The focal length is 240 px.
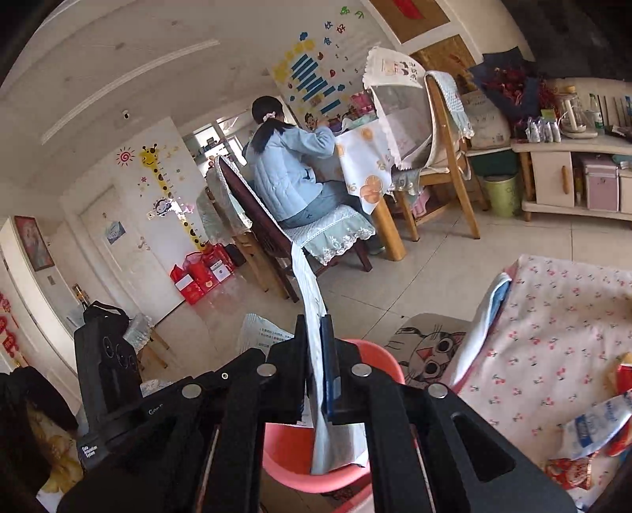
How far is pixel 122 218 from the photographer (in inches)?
92.66

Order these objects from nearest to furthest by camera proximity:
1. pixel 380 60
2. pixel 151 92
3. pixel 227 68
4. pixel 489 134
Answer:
pixel 380 60 → pixel 489 134 → pixel 151 92 → pixel 227 68

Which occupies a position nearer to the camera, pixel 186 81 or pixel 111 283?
pixel 186 81

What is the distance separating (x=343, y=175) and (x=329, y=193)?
0.129 meters

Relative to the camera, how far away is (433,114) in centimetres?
88.1

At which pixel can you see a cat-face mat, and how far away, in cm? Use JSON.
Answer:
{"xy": [430, 347], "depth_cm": 51.5}

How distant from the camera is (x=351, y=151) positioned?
1107 millimetres

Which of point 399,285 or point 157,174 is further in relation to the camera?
point 157,174

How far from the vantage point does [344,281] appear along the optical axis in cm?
148.0

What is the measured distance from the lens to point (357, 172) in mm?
1143

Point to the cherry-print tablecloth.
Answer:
[553,315]

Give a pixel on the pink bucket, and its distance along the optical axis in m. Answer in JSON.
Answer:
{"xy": [375, 355], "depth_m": 0.309}

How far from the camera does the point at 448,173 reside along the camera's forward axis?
1040 mm

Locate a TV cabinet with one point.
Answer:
[560, 173]

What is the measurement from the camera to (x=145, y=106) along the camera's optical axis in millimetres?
1966

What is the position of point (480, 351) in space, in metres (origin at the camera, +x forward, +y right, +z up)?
(0.260, 0.221, -0.122)

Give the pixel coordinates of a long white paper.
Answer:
(310, 284)

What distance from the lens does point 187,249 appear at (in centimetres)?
284.6

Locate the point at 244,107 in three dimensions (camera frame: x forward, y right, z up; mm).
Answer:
(3568, -1301, 2733)

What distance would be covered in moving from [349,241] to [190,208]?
97.88 inches

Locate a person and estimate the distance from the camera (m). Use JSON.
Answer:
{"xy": [284, 169], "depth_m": 1.130}

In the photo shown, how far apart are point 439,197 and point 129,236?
11.298ft

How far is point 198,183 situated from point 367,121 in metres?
2.582
